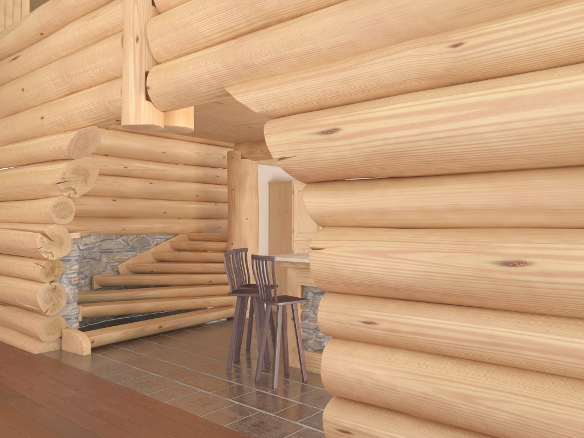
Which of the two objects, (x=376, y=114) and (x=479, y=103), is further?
(x=376, y=114)

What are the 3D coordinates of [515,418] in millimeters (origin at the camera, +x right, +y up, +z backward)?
(1131, -1012, -2561)

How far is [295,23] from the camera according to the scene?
363cm

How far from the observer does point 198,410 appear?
14.6 ft

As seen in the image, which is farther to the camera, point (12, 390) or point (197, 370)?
point (197, 370)

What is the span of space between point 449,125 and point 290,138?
1.16 m

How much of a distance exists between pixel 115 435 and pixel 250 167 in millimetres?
5581

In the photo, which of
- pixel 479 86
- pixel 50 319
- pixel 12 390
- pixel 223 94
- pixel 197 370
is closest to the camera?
pixel 479 86

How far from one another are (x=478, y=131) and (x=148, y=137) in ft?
23.8

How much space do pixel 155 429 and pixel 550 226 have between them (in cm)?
326

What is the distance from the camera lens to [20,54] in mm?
6913

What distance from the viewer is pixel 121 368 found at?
5.71 m

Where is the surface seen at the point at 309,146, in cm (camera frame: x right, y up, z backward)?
(12, 49, -344)

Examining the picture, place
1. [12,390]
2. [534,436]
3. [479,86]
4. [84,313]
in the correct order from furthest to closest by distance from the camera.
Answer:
[84,313], [12,390], [479,86], [534,436]

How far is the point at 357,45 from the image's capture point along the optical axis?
3.33 metres

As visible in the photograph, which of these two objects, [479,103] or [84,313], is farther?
[84,313]

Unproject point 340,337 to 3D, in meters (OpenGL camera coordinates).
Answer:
(0.33, -0.80, -3.41)

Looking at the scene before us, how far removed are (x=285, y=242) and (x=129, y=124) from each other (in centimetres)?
477

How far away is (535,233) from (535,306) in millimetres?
375

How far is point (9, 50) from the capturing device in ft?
24.0

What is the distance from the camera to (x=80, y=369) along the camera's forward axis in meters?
5.68

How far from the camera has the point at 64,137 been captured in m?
5.96

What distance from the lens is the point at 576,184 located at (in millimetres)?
2518
